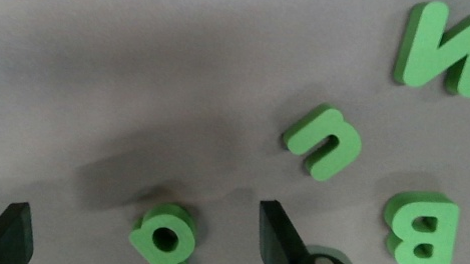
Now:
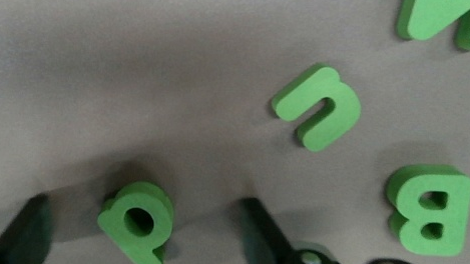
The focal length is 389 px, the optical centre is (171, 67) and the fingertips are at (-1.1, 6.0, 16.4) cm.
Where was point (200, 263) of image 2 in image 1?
out of view
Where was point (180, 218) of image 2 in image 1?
[201, 235]
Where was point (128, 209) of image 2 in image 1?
[156, 228]
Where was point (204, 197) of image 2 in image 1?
[223, 216]
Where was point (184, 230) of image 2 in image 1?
[205, 245]
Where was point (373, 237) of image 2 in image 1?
[371, 254]
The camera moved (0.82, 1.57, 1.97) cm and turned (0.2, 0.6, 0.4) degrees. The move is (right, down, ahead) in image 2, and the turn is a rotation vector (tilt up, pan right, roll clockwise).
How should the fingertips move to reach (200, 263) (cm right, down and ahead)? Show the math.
In image 1: out of view, so can't triangulate
Estimated depth ≈ 15.0 cm
Right of the camera = (x - centre x) · depth / focal length = (200 - 171) · 15.0 / 389 = 1.1 cm
Down from the camera = (y - centre y) · depth / focal length = (263 - 67) · 15.0 / 389 = 7.6 cm
From the fingertips = (right, down, depth) - fingertips = (1.1, 7.6, 15.0) - (-1.1, 6.0, 16.4) = (2.2, 1.6, -1.4) cm
Would the fingertips close on that exact spot? maybe
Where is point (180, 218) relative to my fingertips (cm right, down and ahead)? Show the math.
In image 1: (201, 235)
Lens distortion: small
Corrected for the turn = (201, 235) rotated by (-0.2, -0.6, -0.4) degrees = (198, 236)
Parallax in x = 198 - 180 = 18 px
Pixels from centre = 198 - 171 = 27 px
Depth = (focal length · move right - pixels from centre · move ahead) / parallax = (389 · 0.82 - 27 · 1.97) / 18 = (318.98 - 53.19) / 18 = 265.79 / 18 = 14.8 cm
Right of the camera = (x - centre x) · depth / focal length = (180 - 171) · 14.8 / 389 = 0.3 cm
Down from the camera = (y - centre y) · depth / focal length = (218 - 67) · 14.8 / 389 = 5.7 cm
From the fingertips = (right, down, depth) - fingertips = (0.3, 5.7, 14.8) - (-1.1, 6.0, 16.4) = (1.4, -0.3, -1.6) cm
Would the fingertips close on that exact spot? yes
